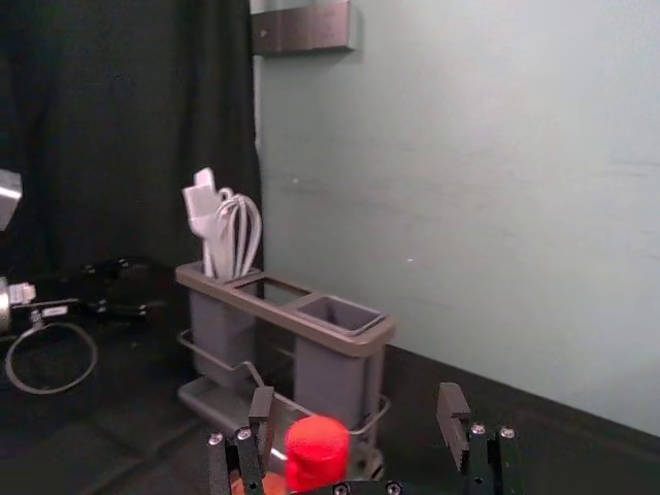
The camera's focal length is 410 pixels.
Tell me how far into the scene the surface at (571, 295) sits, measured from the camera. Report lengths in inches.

28.7 inches

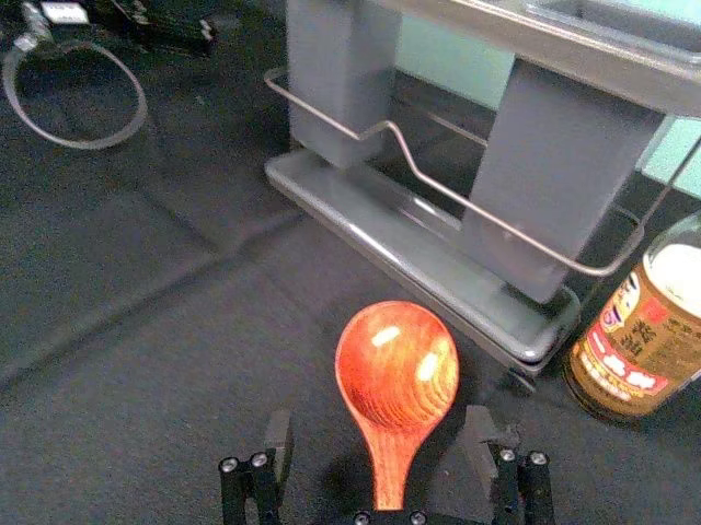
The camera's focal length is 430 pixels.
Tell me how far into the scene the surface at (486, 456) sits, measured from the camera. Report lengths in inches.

5.4 inches

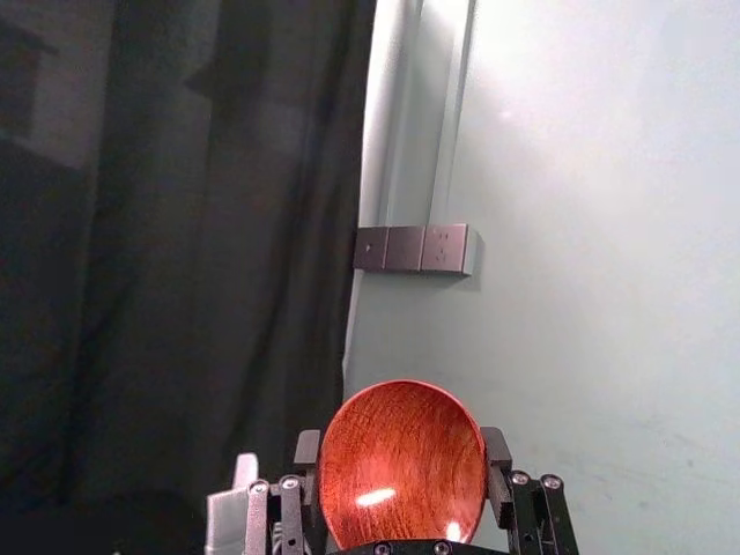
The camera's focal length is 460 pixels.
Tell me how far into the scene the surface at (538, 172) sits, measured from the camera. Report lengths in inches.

29.8 inches

